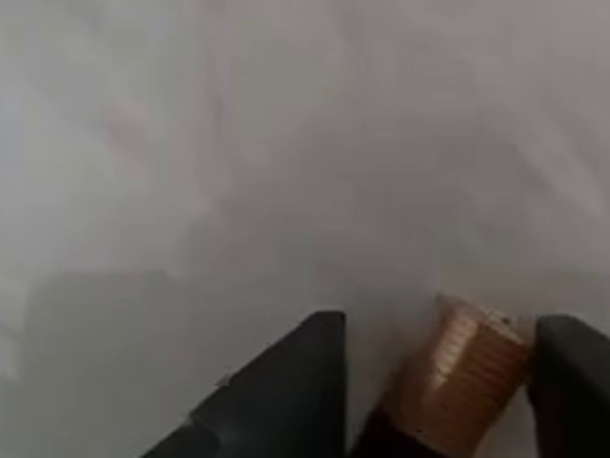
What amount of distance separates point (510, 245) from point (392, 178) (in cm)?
1.7

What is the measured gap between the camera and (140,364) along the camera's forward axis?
0.351 feet

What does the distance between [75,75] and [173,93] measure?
0.042 ft

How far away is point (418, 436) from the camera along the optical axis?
0.096 metres

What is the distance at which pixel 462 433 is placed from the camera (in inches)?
3.79

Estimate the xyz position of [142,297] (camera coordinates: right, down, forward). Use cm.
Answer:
(-2.0, 0.8, 10.6)

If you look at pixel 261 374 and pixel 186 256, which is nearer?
pixel 261 374

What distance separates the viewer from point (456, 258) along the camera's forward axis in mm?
101

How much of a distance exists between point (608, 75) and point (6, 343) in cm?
8.2

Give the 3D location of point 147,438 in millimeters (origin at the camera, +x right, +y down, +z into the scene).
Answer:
(-19, 26, 107)

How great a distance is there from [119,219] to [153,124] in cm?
1.3

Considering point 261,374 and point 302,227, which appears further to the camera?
point 302,227

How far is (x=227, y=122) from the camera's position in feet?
0.342

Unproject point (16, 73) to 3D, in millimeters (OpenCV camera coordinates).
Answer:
(-36, -20, 107)

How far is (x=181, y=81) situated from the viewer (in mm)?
105

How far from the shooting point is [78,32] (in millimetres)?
106

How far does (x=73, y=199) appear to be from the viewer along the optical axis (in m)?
0.107

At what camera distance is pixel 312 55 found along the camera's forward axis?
0.103 metres

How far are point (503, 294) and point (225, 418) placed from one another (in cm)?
4.2

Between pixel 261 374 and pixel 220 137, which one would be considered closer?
pixel 261 374

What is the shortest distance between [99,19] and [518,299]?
2.47 inches
